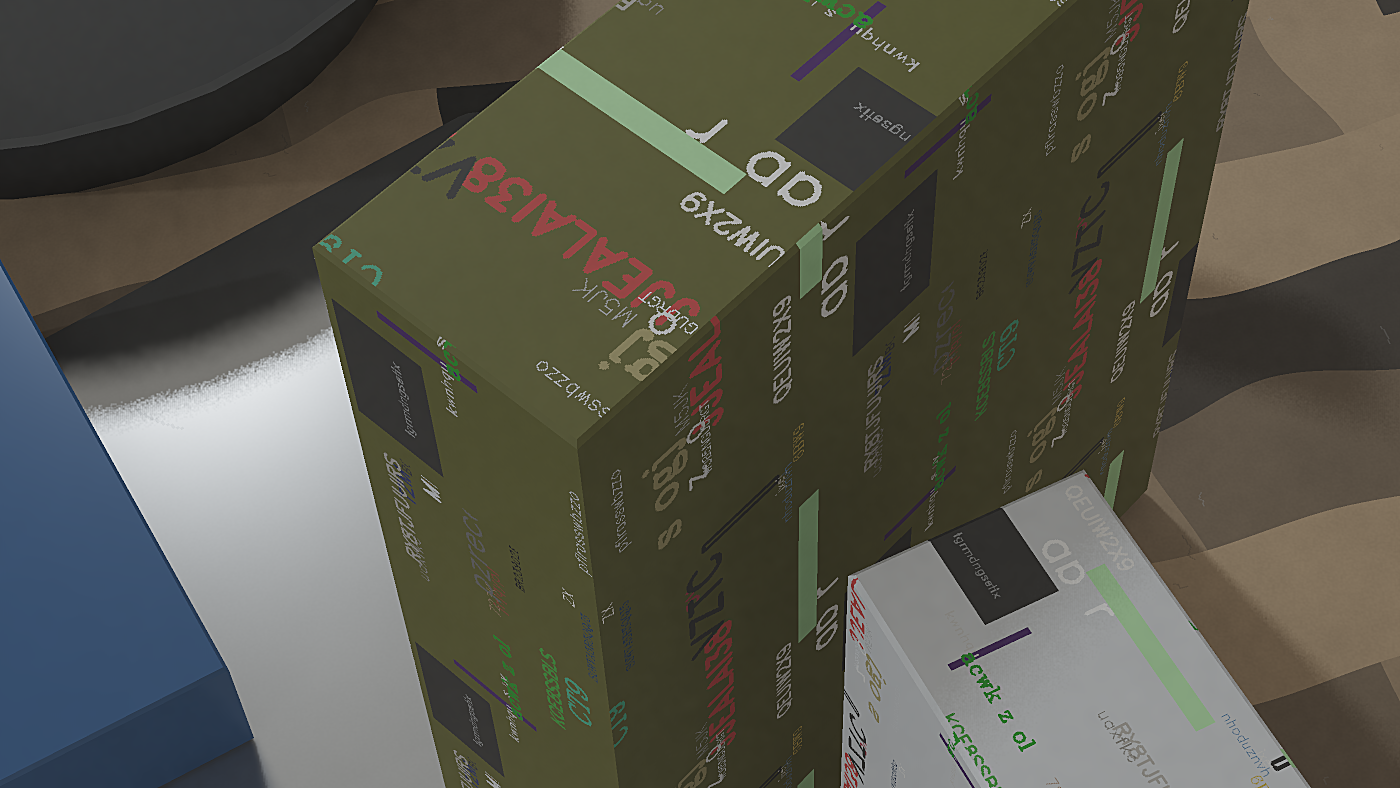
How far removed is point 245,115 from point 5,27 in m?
0.08

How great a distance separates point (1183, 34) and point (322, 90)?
0.29 metres

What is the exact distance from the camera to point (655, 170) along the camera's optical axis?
0.37m

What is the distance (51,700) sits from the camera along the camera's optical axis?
0.52 meters

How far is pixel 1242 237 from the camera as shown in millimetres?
620

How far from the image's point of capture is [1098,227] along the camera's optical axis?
0.45 meters

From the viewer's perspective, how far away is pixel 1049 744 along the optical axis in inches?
13.62

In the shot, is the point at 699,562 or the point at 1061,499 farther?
the point at 699,562

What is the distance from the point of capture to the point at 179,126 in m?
0.61

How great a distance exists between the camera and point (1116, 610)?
0.36 meters

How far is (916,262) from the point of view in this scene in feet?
1.31

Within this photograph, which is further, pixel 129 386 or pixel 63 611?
pixel 129 386

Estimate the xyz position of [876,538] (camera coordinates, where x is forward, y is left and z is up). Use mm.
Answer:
(456, -32, -26)

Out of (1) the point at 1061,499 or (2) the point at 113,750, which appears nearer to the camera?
(1) the point at 1061,499

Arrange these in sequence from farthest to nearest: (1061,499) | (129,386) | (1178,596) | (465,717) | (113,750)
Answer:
(129,386)
(1178,596)
(113,750)
(465,717)
(1061,499)

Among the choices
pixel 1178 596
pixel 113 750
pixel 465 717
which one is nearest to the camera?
pixel 465 717

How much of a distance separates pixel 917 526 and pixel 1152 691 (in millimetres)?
122

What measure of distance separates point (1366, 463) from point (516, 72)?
0.776ft

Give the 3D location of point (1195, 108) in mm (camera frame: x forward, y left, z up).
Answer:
(458, -89, 52)

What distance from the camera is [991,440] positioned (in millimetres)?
474

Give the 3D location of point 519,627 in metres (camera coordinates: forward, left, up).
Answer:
(0.410, 0.029, -0.038)

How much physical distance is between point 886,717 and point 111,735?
0.21 metres

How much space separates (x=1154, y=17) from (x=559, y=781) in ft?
0.55
